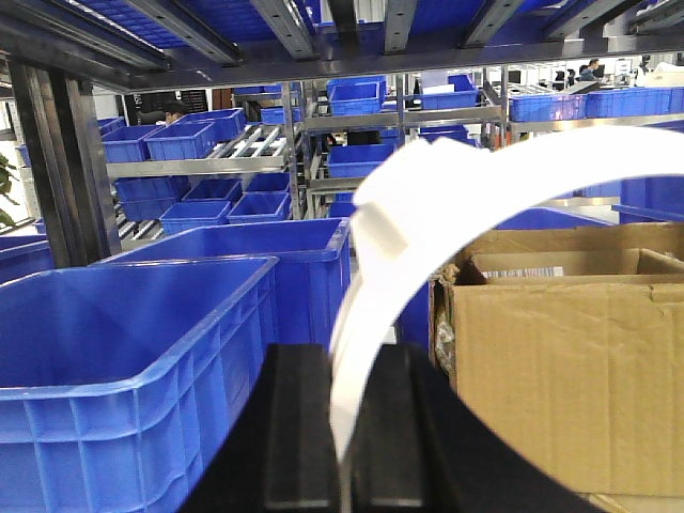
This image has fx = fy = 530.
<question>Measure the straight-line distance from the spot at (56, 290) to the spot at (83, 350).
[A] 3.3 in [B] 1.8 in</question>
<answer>[A]</answer>
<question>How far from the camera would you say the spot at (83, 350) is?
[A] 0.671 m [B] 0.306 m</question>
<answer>[A]</answer>
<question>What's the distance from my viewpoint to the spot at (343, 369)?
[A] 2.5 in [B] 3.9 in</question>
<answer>[B]</answer>
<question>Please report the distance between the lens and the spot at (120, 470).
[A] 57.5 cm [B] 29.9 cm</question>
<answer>[B]</answer>
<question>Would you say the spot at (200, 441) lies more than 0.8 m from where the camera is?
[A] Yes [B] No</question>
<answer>[B]</answer>
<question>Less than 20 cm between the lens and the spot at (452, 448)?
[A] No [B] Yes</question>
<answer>[B]</answer>
